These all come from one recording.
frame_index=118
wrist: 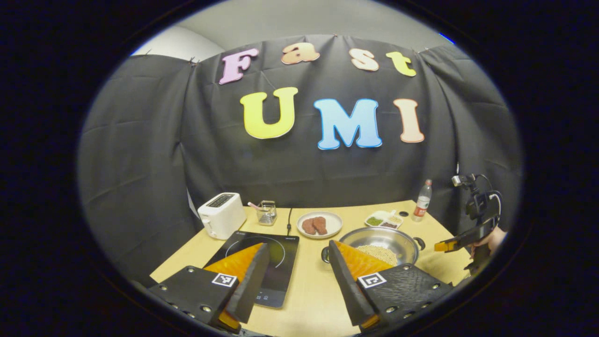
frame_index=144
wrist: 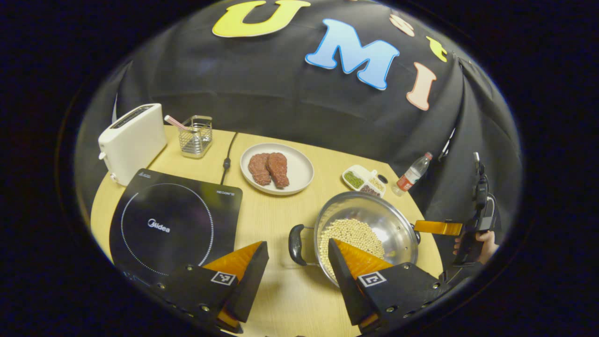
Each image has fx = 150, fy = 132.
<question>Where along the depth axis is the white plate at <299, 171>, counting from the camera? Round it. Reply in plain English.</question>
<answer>Relative to the camera, the white plate at <299, 171> sits at a depth of 47 cm.</answer>
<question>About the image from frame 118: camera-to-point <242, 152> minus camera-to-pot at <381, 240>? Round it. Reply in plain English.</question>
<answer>Point <242, 152> is more remote from the camera than the pot at <381, 240> by 43 cm.</answer>
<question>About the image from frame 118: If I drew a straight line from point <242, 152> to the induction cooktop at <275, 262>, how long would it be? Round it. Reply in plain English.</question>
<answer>distance from point <242, 152> to the induction cooktop at <275, 262> is roughly 72 cm</answer>
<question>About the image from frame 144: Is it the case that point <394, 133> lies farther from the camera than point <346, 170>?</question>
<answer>Yes.</answer>
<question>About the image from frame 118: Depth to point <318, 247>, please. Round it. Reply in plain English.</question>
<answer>Measured from the camera, point <318, 247> is 52 cm away.</answer>
